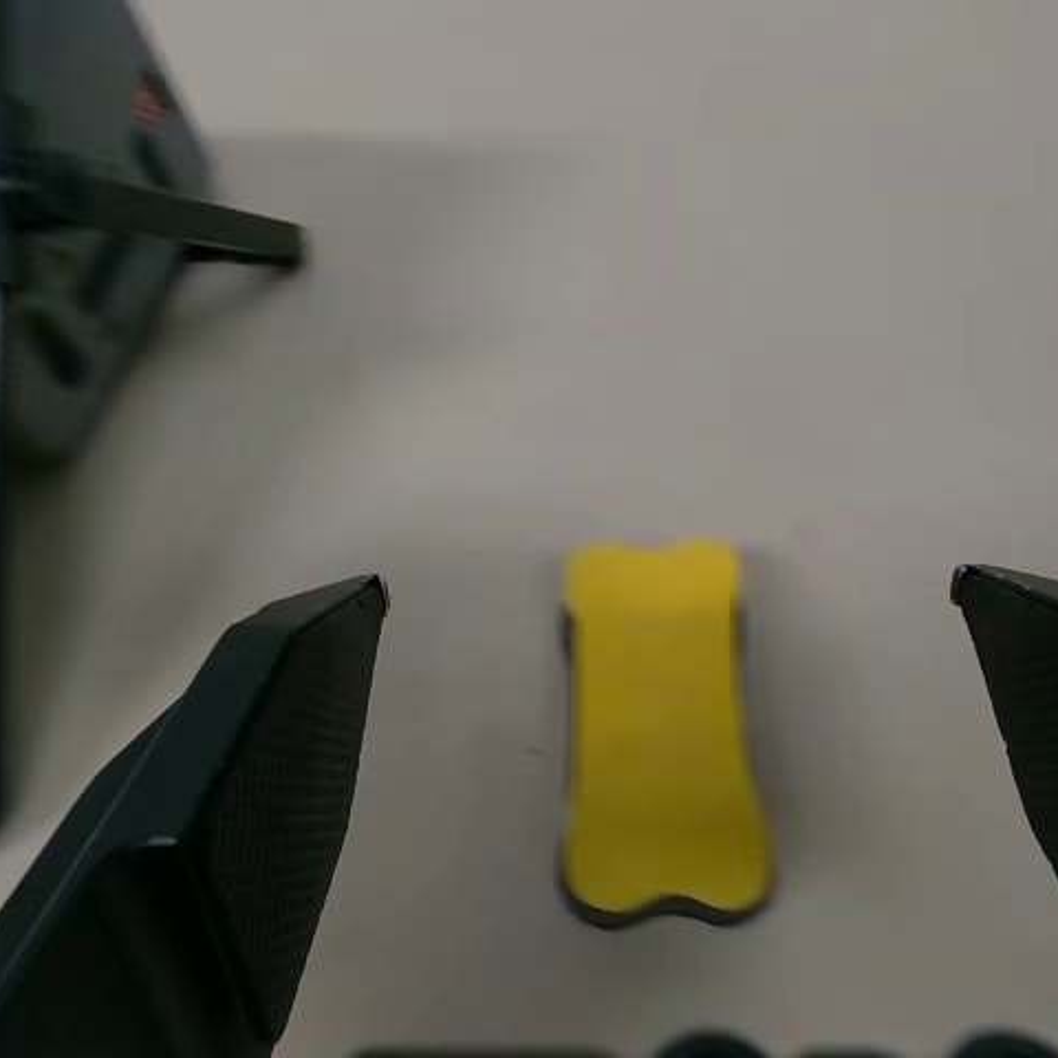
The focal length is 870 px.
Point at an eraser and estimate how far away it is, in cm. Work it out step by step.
Position in the image: (662, 726)
Opposite edges: (659, 548), (668, 914)
Apparent size = √((668 - 659)² + (914 - 548)²) = 366 px
True size ≈ 6.4 cm
Depth = focal length · true size / apparent size = 870 · 6.4 / 366 = 15.2 cm
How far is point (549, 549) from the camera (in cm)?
17.8
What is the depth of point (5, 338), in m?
0.15
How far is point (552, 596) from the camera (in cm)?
17.4
